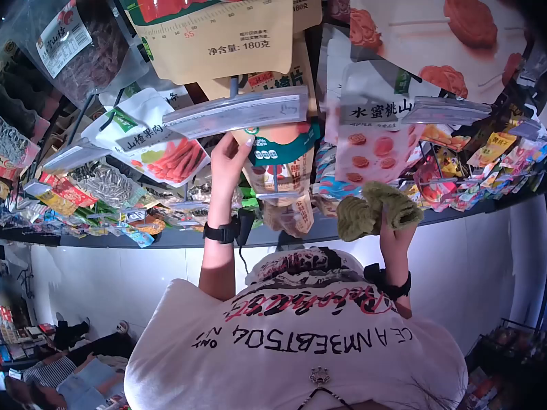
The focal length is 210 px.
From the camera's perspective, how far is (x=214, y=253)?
362mm

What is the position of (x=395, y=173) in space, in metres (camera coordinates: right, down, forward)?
(0.226, -0.058, 0.341)

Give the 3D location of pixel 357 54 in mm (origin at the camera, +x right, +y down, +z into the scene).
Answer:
(104, -178, 189)

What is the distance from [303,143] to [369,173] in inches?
5.11

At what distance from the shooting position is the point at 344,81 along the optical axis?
187mm

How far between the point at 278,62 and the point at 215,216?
27.6 cm

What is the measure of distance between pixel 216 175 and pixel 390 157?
11.36 inches

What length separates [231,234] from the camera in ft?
1.204

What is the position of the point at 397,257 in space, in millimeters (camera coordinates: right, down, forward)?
(197, 81, 283)

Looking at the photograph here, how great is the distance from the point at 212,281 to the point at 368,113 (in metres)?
0.375

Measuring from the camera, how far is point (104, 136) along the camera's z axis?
23.6 centimetres

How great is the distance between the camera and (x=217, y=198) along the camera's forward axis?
1.124 ft

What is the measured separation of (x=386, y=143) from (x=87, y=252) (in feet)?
7.918

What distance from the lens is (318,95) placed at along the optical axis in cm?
31.9

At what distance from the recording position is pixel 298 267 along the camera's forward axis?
0.449 meters

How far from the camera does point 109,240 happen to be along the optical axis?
138.0 cm

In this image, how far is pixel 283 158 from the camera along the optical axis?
382mm

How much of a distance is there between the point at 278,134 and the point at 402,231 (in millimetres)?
247
